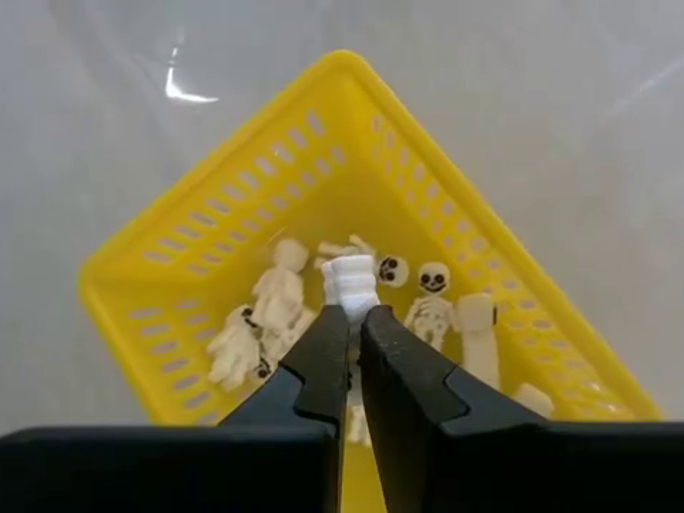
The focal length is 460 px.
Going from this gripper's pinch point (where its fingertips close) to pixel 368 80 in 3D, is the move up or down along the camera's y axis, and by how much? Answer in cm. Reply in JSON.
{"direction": "up", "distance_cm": 6.8}

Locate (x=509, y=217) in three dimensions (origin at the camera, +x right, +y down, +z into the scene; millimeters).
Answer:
(62, -15, 177)

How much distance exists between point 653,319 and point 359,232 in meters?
0.107

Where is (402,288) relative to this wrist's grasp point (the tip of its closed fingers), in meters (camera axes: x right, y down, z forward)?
(0.017, -0.006, 0.064)

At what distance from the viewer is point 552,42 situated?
17.9cm

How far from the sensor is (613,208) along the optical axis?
172 millimetres

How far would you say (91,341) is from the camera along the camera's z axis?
204 millimetres

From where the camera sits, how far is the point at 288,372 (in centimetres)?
7.3

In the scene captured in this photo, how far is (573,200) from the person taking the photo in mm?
174

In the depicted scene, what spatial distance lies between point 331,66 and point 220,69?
0.294 ft

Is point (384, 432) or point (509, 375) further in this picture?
point (509, 375)

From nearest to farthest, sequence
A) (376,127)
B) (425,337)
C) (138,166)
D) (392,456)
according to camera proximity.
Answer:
(392,456) → (376,127) → (425,337) → (138,166)

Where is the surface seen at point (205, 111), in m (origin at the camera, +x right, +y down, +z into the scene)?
(-0.060, -0.064, 0.202)

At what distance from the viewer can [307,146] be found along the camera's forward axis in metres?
0.157

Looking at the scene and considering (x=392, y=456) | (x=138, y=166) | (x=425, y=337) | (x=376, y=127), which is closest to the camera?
(x=392, y=456)

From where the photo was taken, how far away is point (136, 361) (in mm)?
139

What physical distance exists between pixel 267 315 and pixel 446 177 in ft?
0.269

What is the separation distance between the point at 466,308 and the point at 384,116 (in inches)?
2.81

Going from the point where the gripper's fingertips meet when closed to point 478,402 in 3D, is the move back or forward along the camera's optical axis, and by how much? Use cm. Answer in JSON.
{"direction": "back", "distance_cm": 4.4}

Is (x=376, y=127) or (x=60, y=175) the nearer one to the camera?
(x=376, y=127)

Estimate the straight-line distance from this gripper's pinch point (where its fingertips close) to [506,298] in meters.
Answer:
0.063

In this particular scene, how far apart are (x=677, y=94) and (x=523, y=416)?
0.163m

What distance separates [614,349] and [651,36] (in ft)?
0.374

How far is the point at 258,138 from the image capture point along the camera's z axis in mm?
141

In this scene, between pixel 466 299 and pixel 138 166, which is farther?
pixel 138 166

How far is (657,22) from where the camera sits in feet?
0.569

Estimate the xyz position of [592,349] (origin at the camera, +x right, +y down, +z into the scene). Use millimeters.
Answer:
(62, 23, 119)
